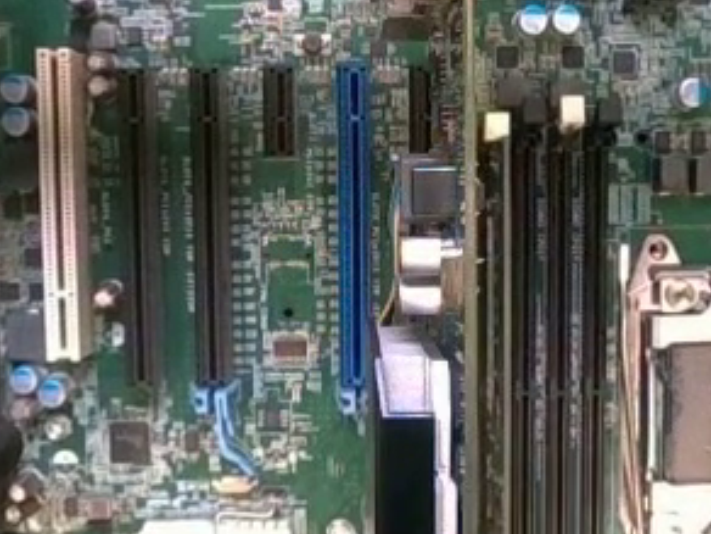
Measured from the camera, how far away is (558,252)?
0.275 metres

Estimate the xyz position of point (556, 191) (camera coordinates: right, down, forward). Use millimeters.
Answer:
(57, -21, 273)

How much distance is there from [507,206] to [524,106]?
2.8cm

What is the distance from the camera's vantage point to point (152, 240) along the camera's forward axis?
272mm

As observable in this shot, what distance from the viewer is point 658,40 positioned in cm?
27.3

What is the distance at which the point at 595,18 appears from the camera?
0.272 meters

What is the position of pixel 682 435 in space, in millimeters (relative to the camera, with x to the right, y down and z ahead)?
(96, 49, 281)

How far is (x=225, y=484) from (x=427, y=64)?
0.437 ft

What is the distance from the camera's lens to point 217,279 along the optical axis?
275mm

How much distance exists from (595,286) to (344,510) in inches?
3.86

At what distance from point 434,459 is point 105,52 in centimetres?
17.7

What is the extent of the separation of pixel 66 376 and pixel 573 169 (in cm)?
15.6

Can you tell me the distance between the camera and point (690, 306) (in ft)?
0.903

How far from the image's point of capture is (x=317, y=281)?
27.7cm

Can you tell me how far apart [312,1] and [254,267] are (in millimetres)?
77

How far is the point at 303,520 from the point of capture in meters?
0.283

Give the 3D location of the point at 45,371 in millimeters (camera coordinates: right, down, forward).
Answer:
(-89, 30, 275)

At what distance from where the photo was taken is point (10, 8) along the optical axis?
269 mm
